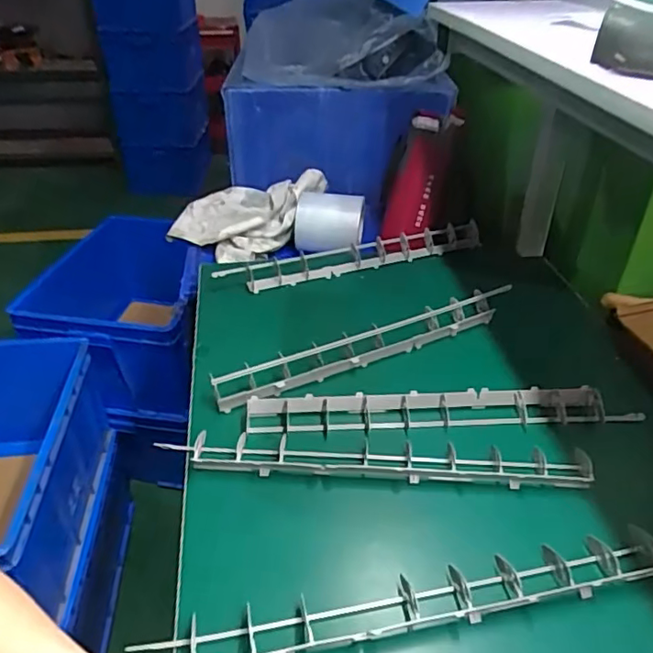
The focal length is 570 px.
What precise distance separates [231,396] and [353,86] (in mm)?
864

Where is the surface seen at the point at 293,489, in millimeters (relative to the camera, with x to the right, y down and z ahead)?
(-35, 176, 616)

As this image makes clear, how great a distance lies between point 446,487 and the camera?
0.609 metres

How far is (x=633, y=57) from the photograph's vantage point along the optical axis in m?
0.412

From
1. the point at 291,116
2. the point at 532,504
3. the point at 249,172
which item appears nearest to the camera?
the point at 532,504

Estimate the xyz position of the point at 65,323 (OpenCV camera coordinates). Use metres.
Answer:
(-0.627, -0.008, 1.371)

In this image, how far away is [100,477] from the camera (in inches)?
54.99

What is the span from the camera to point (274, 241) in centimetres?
115.9

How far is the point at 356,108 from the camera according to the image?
129.8 cm

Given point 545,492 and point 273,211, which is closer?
point 545,492

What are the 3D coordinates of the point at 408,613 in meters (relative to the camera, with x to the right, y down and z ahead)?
(0.071, 0.249, 0.496)

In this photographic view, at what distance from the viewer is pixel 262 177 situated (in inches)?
60.64

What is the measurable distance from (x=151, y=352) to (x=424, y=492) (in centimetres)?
103.6

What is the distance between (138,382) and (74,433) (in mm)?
283

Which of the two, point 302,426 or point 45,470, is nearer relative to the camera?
point 302,426

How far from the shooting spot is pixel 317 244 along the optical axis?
1124 millimetres

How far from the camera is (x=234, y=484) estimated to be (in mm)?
622

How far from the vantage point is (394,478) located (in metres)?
0.613

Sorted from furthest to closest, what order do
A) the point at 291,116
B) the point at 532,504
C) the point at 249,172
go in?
the point at 249,172 > the point at 291,116 > the point at 532,504

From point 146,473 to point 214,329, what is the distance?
1015 mm

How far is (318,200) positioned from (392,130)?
0.785 feet

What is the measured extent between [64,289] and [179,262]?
0.475m

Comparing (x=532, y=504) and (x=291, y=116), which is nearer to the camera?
(x=532, y=504)
